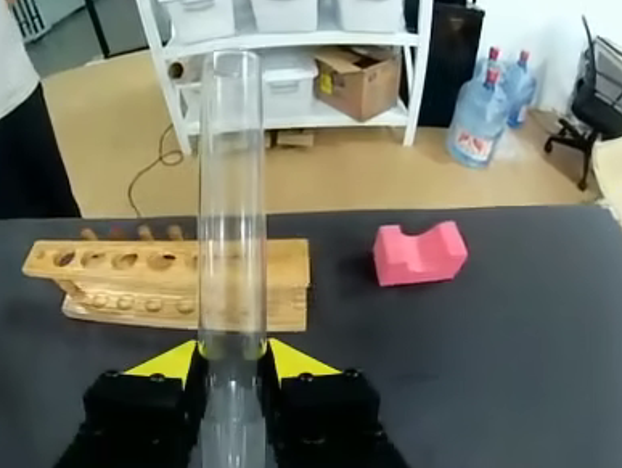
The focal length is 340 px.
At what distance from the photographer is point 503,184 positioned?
150.8cm

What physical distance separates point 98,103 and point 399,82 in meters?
2.10

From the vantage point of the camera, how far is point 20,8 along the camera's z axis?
191.2cm

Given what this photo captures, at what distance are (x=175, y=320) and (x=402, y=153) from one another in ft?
5.03

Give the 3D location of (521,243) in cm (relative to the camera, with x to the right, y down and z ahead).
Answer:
(25.3, 1.4, 34.8)

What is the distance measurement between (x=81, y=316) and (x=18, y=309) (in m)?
0.10

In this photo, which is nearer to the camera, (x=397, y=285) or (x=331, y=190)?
(x=397, y=285)

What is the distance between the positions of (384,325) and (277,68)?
1.37 metres

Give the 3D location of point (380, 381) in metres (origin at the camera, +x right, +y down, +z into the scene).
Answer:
(0.061, 0.120, 0.258)

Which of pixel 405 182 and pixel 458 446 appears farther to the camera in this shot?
pixel 405 182

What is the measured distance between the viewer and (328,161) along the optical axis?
1571 mm

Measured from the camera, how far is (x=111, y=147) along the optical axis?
1.70 m

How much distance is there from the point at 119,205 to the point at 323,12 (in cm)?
131.5

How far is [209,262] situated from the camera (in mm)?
104

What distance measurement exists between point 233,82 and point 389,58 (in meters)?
1.51

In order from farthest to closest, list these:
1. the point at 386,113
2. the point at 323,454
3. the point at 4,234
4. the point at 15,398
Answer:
the point at 386,113
the point at 4,234
the point at 15,398
the point at 323,454

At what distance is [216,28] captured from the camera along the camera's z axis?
113.1 centimetres

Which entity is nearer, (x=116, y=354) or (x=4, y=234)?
(x=116, y=354)

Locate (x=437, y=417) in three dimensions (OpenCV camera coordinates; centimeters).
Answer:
(11.1, 14.8, 23.7)

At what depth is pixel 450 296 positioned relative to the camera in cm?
30.7

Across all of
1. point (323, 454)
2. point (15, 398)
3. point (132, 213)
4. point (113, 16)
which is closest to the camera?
point (323, 454)

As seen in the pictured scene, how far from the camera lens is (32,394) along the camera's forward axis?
21.5 centimetres

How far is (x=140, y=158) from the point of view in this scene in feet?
5.33
